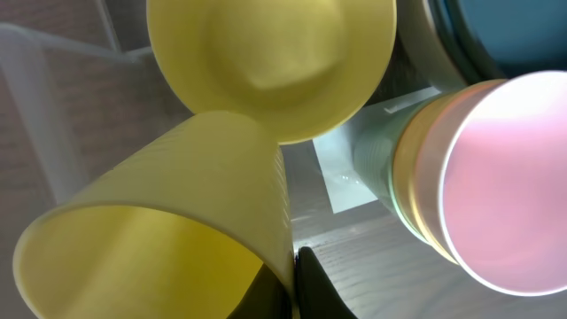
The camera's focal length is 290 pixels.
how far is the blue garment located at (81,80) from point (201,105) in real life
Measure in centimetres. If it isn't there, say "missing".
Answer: missing
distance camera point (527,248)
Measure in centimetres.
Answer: Approx. 11.9 cm.
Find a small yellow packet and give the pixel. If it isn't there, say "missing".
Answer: missing
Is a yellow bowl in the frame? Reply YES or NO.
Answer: YES.
